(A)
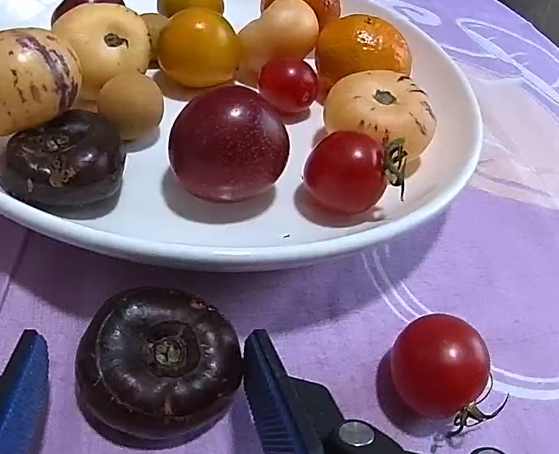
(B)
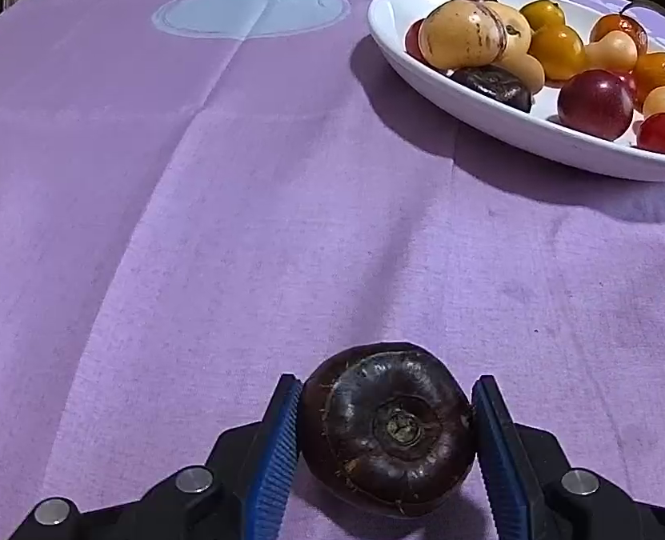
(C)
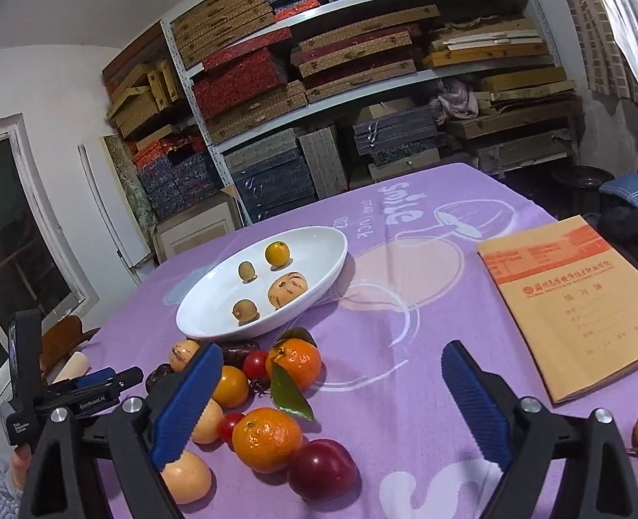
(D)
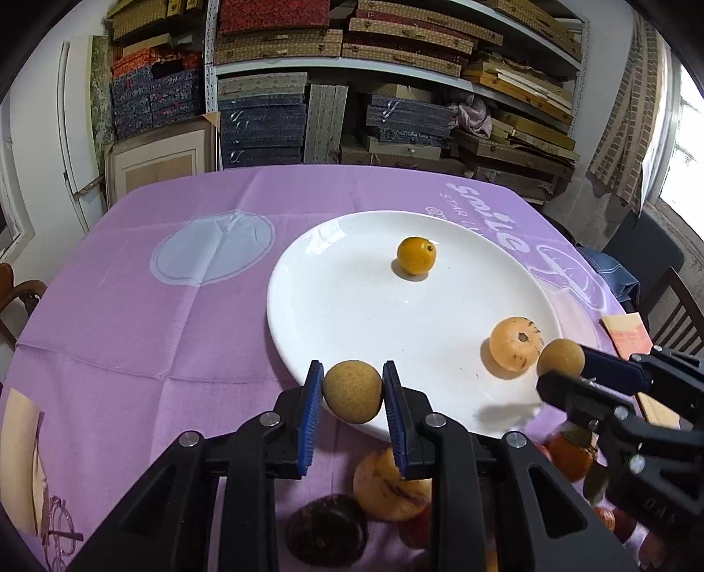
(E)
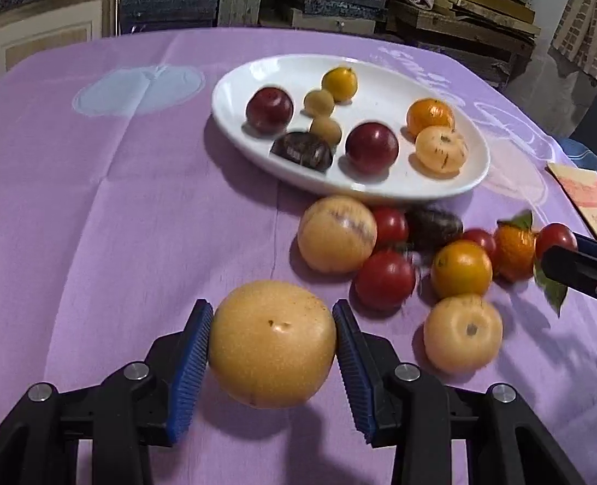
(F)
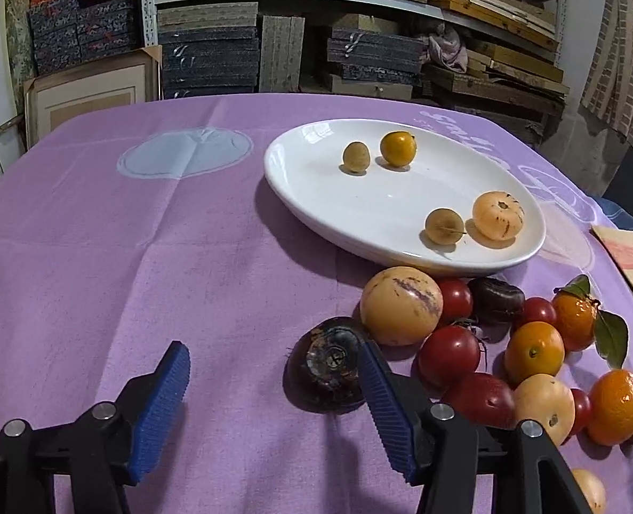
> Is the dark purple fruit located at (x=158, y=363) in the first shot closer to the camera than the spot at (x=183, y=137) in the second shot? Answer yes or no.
yes
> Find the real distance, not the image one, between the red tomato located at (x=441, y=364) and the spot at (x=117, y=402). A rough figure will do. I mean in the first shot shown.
9cm
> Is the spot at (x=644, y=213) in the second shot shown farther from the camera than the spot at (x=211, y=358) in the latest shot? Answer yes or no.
yes
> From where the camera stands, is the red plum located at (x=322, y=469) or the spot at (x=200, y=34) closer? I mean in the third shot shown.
the red plum located at (x=322, y=469)
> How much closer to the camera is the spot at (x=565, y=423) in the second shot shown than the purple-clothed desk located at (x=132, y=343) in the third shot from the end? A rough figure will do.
5cm
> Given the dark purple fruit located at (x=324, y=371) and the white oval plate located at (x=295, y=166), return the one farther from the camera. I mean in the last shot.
the white oval plate
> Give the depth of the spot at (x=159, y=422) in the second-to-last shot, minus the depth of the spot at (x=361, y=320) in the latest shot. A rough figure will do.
-12cm
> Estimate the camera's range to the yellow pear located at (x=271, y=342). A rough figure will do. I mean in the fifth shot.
10cm
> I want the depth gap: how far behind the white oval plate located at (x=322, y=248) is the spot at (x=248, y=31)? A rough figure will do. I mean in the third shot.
63cm
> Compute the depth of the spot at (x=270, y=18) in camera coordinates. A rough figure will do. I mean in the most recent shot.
102cm
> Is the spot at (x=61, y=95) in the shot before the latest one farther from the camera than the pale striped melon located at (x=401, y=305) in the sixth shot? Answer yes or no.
yes
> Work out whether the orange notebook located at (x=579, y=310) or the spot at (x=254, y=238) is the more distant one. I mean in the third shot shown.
the spot at (x=254, y=238)
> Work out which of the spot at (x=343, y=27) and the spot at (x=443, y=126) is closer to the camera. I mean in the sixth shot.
the spot at (x=443, y=126)
